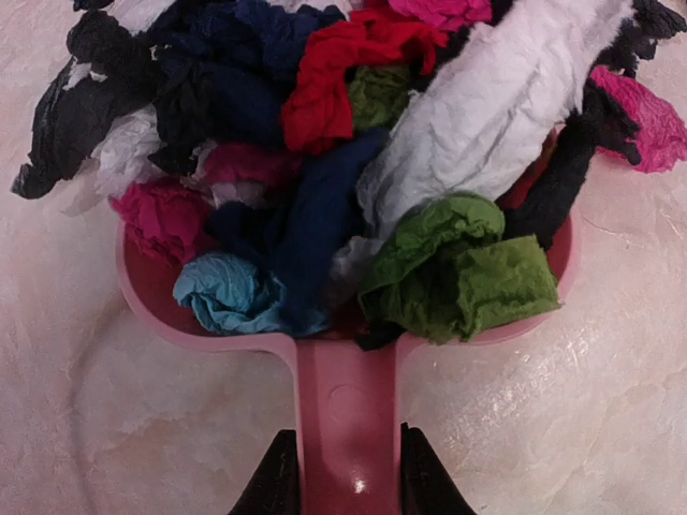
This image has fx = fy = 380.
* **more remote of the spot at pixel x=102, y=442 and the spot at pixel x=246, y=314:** spot at pixel x=102, y=442
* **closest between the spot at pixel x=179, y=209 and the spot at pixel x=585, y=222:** spot at pixel x=179, y=209
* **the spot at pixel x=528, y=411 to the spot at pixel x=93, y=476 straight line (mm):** 176
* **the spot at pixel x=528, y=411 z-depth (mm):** 115
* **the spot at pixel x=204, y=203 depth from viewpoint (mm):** 99
